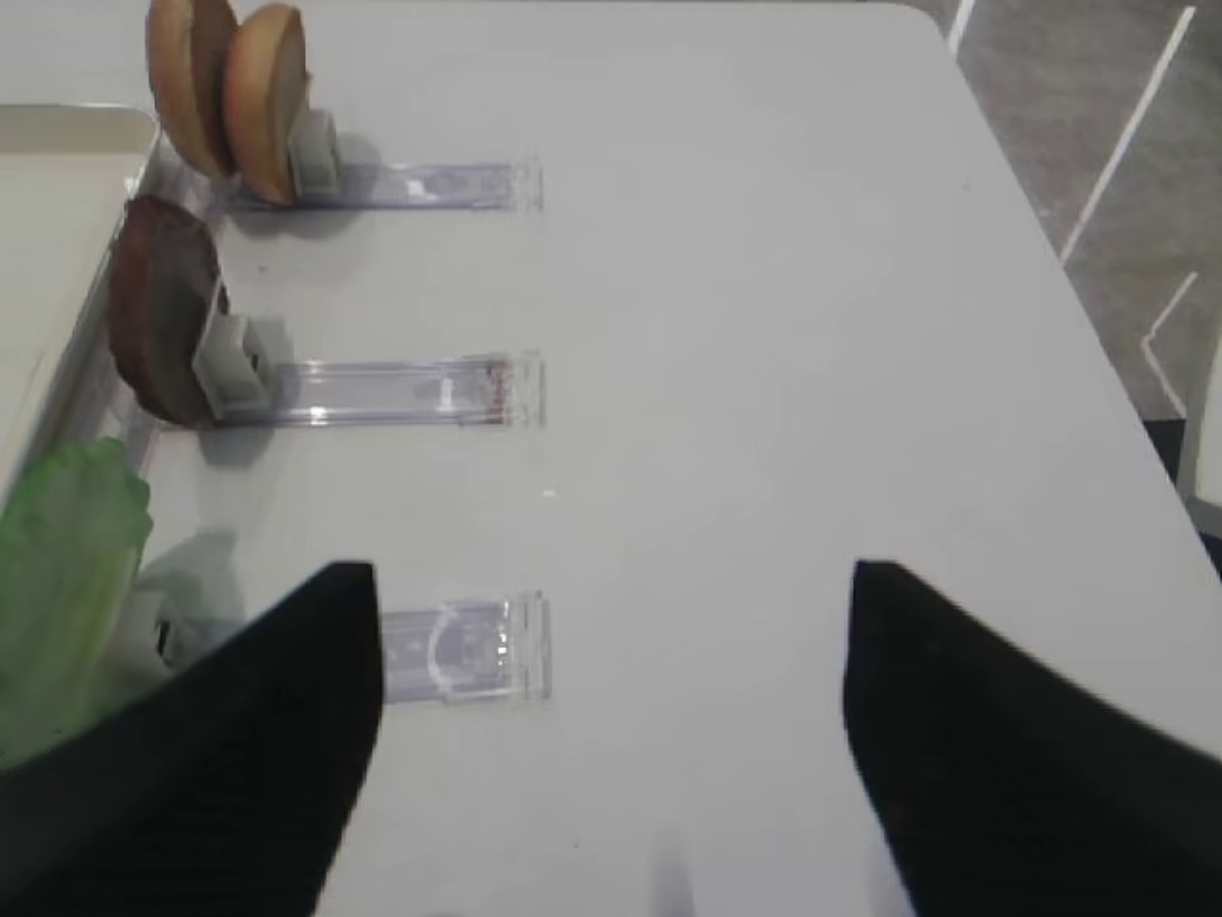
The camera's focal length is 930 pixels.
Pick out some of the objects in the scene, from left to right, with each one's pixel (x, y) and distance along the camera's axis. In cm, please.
white tray: [67, 172], 50.7 cm
green toy lettuce: [75, 530], 28.2 cm
tan toy bun: [188, 42], 41.3 cm
tan toy bun: [266, 79], 42.1 cm
clear plastic rail: [359, 186], 50.7 cm
clear plastic rail: [447, 652], 34.3 cm
clear plastic rail: [491, 388], 42.3 cm

